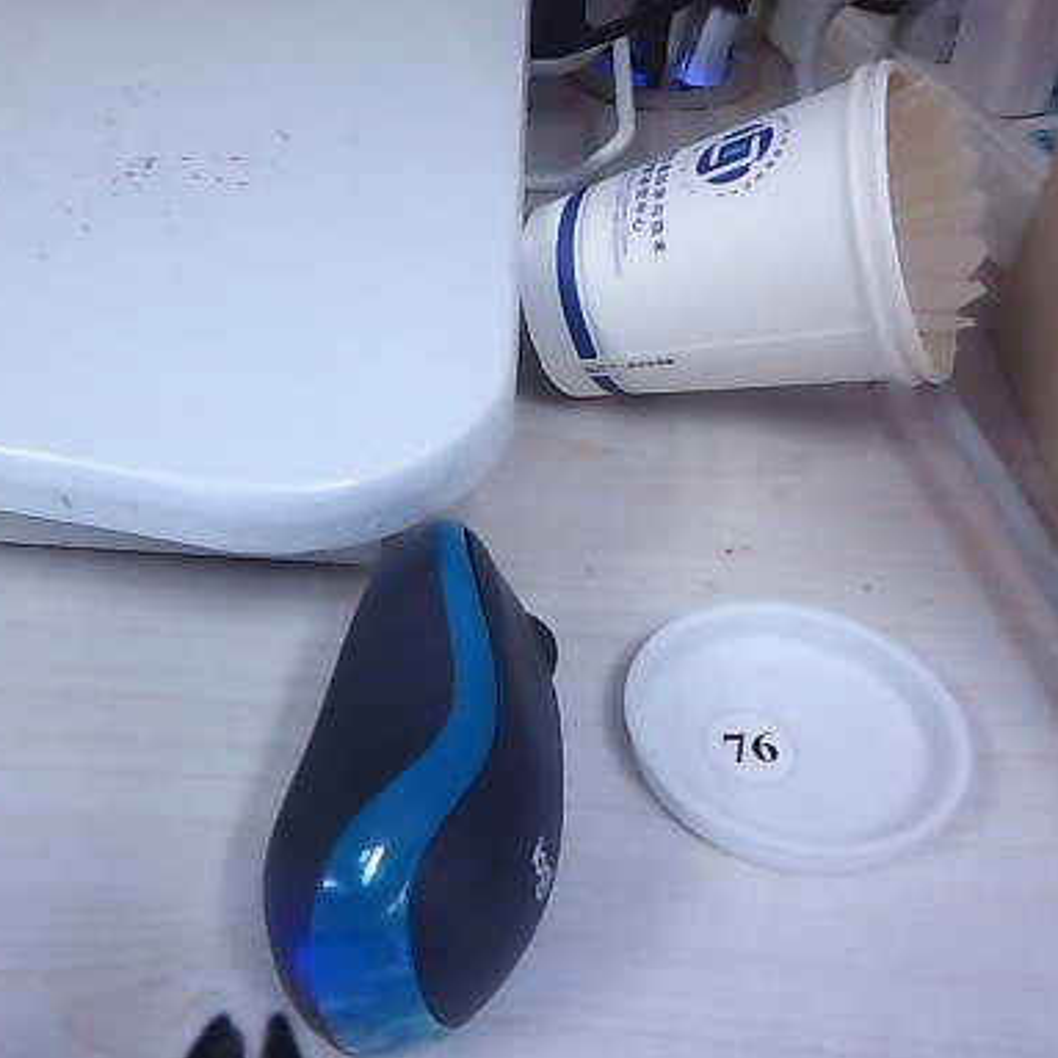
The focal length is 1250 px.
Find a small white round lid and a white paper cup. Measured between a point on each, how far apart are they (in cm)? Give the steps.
Small white round lid: at (799, 736), depth ~ 26.2 cm
White paper cup: at (752, 236), depth ~ 28.6 cm
Difference across the image ~ 11.0 cm
Depth difference = 28.6 - 26.2 = 2.4 cm
Straight-line distance = sqrt(difference across the image**2 + depth difference**2) = sqrt(11.0**2 + 2.4**2) = 11.3 cm
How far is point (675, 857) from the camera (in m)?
0.244
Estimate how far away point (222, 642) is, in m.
0.287
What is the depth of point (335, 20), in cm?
40.2
